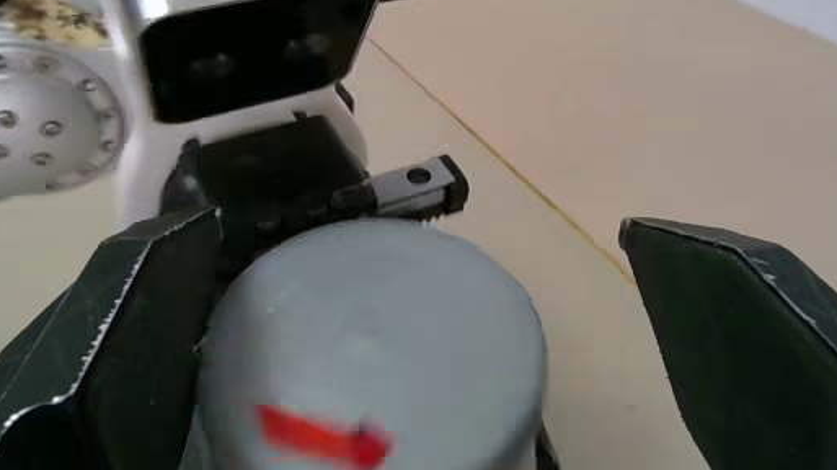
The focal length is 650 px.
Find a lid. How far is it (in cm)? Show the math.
Position in the image: (371, 343)
Endpoints: (202, 355), (545, 393)
Apparent size = sqrt((545 - 202)**2 + (393 - 355)**2) = 345 px
Physical size ~ 4.6 cm
Distance = focal length * physical size / apparent size = 650 * 4.6 / 345 = 8.7 cm
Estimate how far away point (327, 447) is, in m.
0.075
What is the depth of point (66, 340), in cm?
6.2
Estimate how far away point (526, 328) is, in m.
0.089
